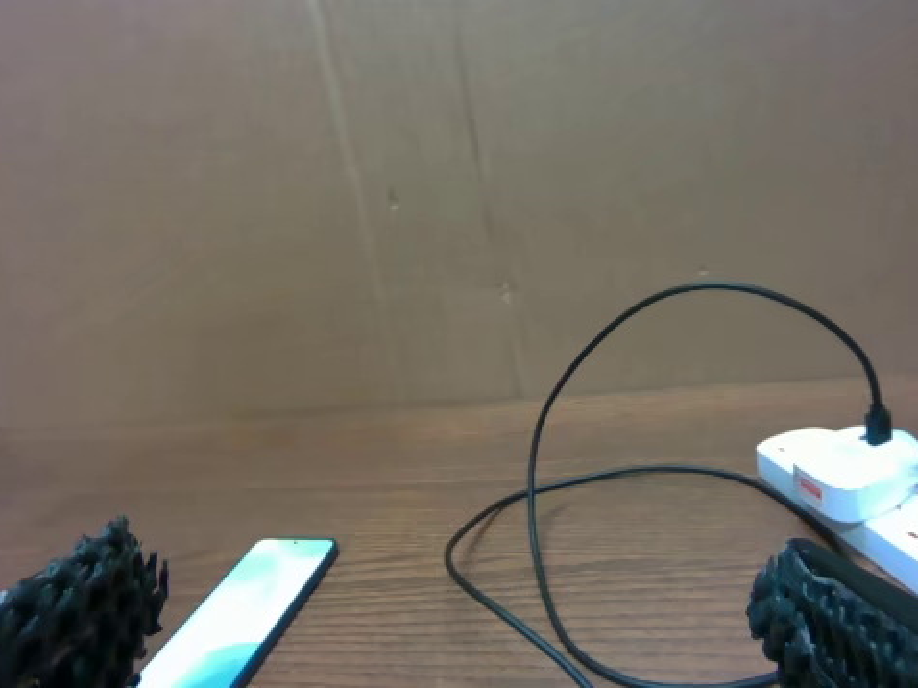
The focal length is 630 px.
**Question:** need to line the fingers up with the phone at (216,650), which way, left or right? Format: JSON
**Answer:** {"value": "left"}

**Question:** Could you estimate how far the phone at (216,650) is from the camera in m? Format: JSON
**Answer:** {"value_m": 0.390}

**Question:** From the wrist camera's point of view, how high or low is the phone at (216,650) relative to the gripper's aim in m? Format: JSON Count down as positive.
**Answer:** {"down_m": 0.269}

